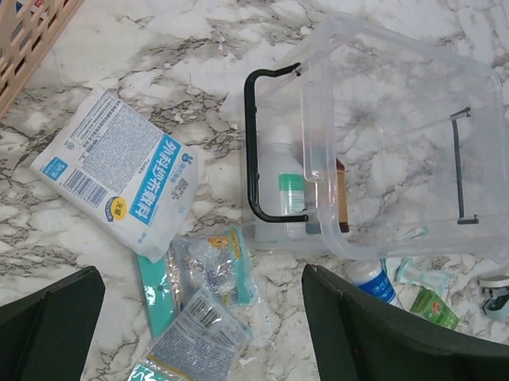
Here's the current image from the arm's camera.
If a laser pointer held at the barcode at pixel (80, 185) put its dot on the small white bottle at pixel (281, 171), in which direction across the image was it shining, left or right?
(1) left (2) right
(2) right
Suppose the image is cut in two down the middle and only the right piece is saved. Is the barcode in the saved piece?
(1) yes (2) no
(2) no
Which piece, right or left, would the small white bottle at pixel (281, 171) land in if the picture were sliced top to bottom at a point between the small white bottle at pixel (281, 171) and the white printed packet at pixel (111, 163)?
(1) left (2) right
(2) right
